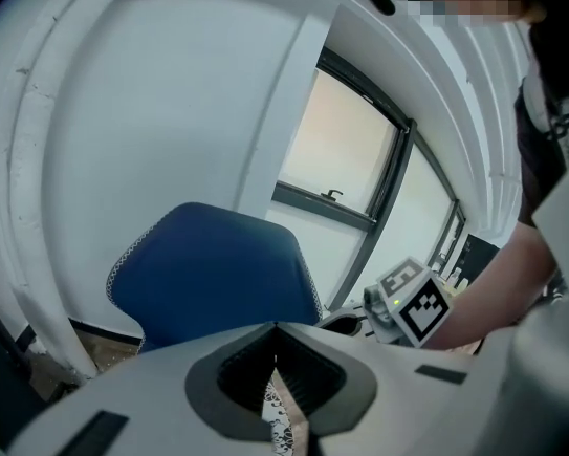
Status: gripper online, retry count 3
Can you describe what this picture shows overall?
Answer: A wide-angle view from a gripper looks across a pale table in a white room with dark-framed windows. The black gripper jaws are at the bottom. A person's arm reaches in from the right, with a device carrying black and white square markers near the hand.
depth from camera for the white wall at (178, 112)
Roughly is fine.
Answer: ~32 centimetres
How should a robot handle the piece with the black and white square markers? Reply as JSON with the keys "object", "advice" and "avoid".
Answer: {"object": "piece with black and white square markers", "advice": "wait until the person's hand is clear, then hold it gently by its edges", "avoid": "covering or scratching the printed markers"}
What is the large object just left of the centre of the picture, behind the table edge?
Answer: It is the back of a blue chair with pale stitching along its edge.
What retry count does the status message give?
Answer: The retry count is 3.
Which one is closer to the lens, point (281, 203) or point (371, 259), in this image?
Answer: point (281, 203)
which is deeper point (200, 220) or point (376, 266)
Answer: point (376, 266)
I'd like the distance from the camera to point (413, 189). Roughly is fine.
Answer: ~104 centimetres
